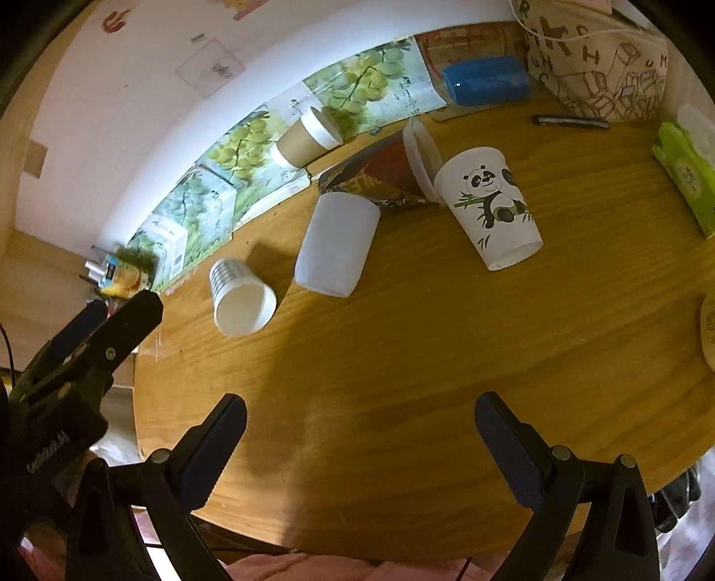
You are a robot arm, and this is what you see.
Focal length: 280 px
How far back from the lens is the plain white cup @ column 337, row 246? I need it in centimetres. Number only.
=> 23.5
Which is nearest the camera out of the brown lidded cup @ column 306, row 136 and the red-brown printed cup @ column 384, row 172?
=> red-brown printed cup
I'm trying to figure out if the panda cup @ column 491, row 208 or the grey checked paper cup @ column 239, row 297 is closer to the camera. Which?
=> panda cup
Compare the depth of point column 134, row 218 and point column 256, row 529; which is closer to the camera?
=> point column 256, row 529
Estimate the camera's range to point column 197, row 409. I need it in centimetres. Number only.
=> 34.4
